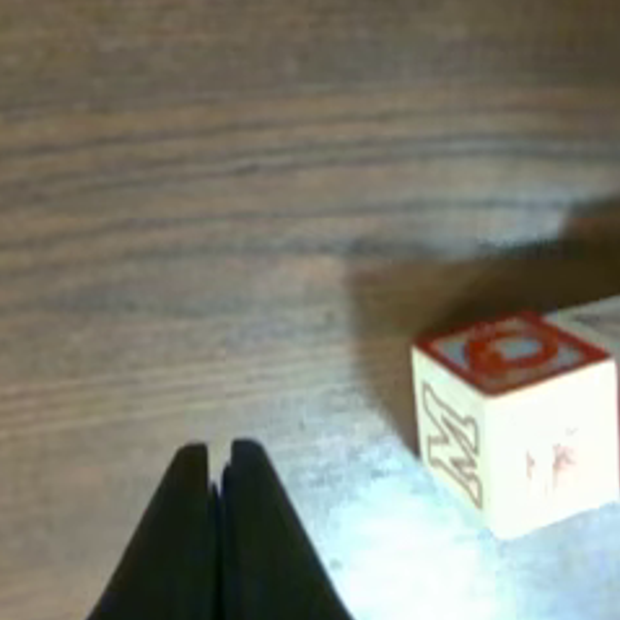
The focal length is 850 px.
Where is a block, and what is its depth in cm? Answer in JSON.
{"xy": [517, 382], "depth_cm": 16.2}
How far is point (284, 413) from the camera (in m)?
0.176
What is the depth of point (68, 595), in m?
0.169
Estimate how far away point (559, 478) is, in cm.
16.4
